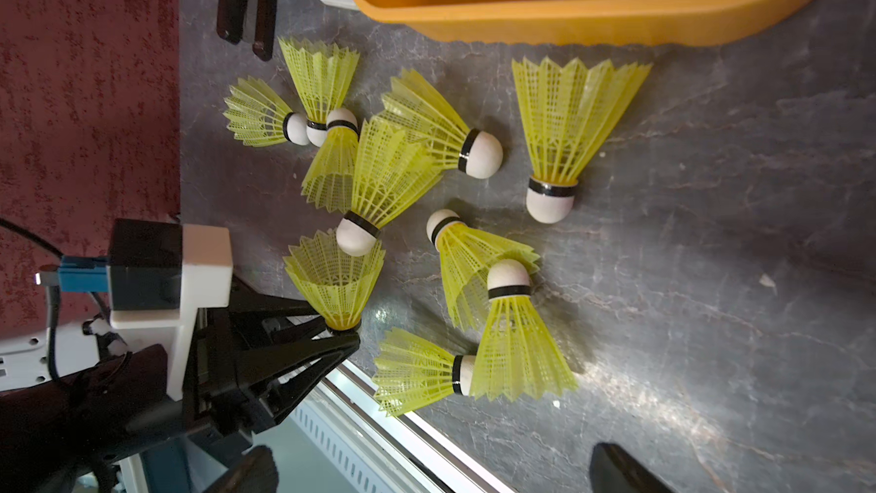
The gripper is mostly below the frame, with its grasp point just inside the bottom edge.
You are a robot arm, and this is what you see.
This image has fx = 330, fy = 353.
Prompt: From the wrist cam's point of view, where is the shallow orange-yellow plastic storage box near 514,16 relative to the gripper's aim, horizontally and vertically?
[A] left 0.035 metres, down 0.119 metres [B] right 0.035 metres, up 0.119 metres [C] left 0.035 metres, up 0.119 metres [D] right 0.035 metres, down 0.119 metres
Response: B

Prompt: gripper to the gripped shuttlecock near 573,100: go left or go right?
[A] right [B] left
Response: A

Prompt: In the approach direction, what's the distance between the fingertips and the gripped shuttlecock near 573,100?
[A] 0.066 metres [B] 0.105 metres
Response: B

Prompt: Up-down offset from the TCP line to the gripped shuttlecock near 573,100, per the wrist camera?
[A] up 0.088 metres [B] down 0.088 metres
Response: A

